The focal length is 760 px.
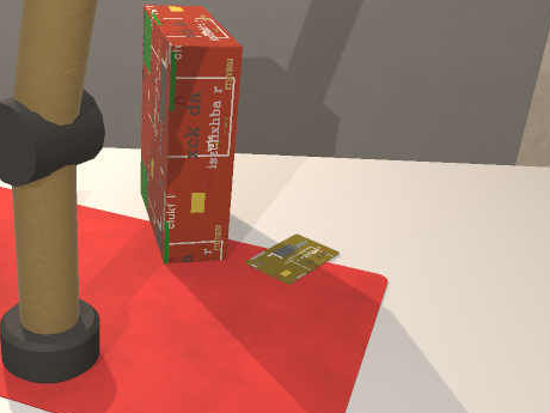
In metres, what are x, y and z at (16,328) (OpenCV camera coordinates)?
(-0.185, 0.087, 0.536)

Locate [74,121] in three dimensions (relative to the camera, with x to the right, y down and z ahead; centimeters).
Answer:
(-12.7, -5.4, 47.8)

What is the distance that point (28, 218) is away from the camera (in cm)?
49.4

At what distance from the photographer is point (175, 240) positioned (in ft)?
2.286

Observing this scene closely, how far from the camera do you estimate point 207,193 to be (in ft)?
2.248

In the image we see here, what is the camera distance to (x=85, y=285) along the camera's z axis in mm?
659

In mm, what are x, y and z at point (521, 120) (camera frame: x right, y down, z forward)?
(378, -132, 1185)

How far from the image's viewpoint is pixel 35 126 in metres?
0.454

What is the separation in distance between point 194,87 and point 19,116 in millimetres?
211

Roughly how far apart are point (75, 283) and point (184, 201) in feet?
0.557

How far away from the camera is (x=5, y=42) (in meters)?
1.045

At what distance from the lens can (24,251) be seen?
19.98 inches

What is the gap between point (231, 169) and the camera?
68.2 cm

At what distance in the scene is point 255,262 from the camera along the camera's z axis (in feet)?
2.370

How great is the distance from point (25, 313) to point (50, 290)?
30mm
